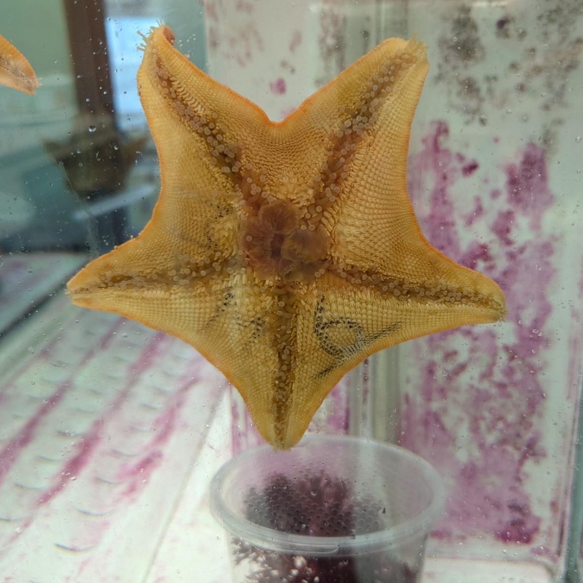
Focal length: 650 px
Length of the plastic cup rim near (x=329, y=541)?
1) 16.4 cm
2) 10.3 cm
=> 2)
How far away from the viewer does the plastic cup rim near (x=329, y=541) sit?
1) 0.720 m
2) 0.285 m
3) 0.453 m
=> 2)
